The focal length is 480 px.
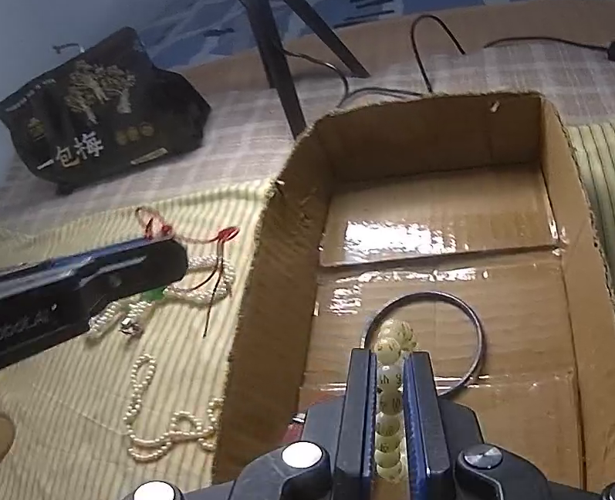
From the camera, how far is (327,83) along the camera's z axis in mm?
479

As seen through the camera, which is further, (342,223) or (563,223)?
(342,223)

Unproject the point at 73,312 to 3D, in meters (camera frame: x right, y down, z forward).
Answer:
(-0.065, 0.017, 0.119)

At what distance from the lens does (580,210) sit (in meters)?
0.213

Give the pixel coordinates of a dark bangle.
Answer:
(455, 319)

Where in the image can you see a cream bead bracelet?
(391, 396)

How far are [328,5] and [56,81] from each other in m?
0.420

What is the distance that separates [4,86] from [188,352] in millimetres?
649

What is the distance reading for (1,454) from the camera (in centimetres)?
33.1

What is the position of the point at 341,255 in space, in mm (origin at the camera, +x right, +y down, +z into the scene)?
(23, 4, 317)

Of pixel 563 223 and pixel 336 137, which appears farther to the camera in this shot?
pixel 336 137

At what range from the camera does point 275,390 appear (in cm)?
25.1

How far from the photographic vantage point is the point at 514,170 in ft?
1.001

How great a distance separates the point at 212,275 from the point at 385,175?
15.0 cm

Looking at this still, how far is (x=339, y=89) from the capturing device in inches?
18.25

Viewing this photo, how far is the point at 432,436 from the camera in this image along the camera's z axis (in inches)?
3.13

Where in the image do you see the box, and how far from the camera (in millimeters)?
(587, 242), 203 millimeters

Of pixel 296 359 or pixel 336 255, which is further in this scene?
pixel 336 255

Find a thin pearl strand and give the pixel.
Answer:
(169,436)

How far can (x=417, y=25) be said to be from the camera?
19.35 inches

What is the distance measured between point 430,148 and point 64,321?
27.0 cm
